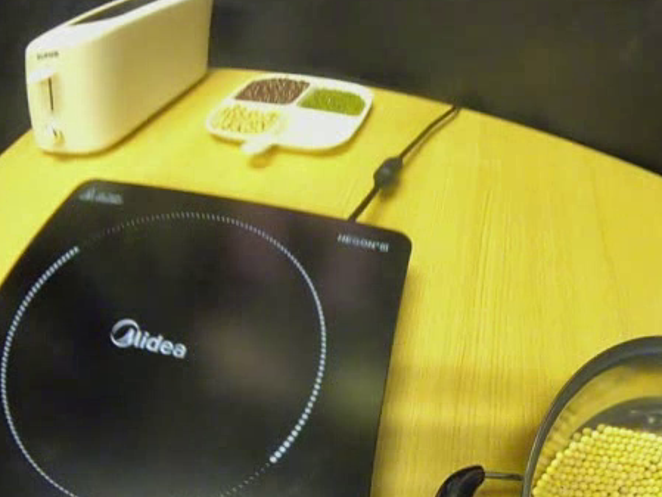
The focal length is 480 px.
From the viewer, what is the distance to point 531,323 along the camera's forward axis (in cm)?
33.5

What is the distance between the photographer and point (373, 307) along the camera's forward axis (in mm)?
277

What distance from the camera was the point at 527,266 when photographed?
1.242 ft

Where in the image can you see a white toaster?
(118,64)

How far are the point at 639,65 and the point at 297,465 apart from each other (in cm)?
55.3

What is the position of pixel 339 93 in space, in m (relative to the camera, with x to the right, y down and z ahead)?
(-0.003, -0.202, 0.525)

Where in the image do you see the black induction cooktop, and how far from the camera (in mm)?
[162,381], 231 mm

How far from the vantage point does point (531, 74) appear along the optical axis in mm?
495

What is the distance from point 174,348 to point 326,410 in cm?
9.2

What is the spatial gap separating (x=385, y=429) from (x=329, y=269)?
0.387 ft

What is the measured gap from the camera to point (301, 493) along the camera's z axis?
0.195m

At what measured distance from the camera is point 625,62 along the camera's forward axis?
430 mm

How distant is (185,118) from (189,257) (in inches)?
10.85

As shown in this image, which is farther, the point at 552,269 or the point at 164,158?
the point at 164,158

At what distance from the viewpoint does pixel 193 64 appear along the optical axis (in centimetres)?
51.6

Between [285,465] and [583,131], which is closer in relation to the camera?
[285,465]

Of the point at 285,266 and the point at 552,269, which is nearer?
the point at 285,266

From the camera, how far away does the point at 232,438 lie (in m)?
0.213

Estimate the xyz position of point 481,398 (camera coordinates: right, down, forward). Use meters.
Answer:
(0.098, 0.113, 0.287)
